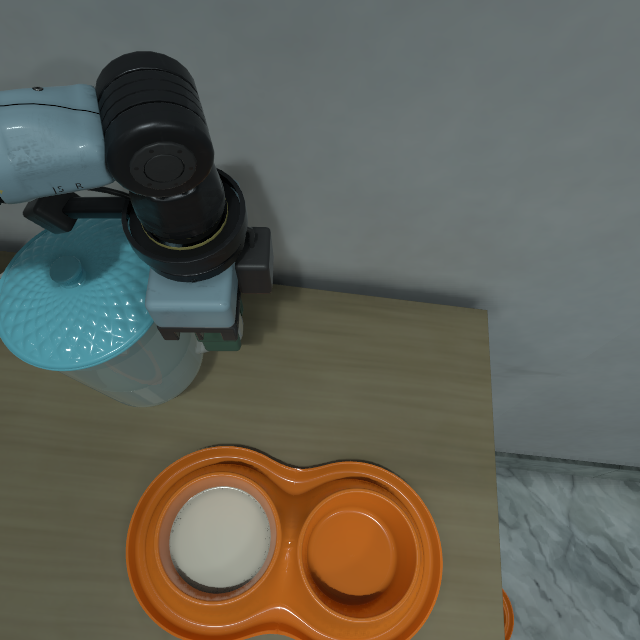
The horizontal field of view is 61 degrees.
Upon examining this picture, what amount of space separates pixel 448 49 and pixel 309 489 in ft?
1.291

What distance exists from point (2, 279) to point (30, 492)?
222mm

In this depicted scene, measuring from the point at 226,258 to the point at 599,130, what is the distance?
29.8 centimetres

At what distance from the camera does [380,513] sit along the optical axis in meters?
0.512

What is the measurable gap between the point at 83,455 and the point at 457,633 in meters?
0.385

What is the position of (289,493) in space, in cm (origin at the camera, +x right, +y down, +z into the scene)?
(-2.9, 16.7, 52.4)

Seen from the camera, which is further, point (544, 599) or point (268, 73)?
point (544, 599)

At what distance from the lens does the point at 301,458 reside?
54.4cm

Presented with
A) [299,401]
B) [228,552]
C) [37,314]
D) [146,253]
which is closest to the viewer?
[146,253]

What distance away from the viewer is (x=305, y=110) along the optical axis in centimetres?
41.2

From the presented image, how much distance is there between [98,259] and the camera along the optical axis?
15.01 inches

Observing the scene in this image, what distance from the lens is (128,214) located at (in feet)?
1.024

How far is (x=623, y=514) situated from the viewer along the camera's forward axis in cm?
139.5

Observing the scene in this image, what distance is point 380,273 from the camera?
615 millimetres

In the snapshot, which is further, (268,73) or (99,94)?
(268,73)

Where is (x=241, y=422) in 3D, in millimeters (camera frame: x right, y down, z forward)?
(-80, 104, 553)

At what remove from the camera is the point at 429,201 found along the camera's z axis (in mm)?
495

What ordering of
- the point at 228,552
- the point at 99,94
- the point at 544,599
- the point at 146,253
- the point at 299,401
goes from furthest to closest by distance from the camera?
the point at 544,599 → the point at 299,401 → the point at 228,552 → the point at 146,253 → the point at 99,94

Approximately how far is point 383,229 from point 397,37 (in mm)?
210

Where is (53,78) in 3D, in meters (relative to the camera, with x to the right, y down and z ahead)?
(-0.198, -0.179, 0.405)

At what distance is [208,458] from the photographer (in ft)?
1.745

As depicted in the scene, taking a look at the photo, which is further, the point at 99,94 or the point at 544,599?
the point at 544,599

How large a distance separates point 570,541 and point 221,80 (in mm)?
1387
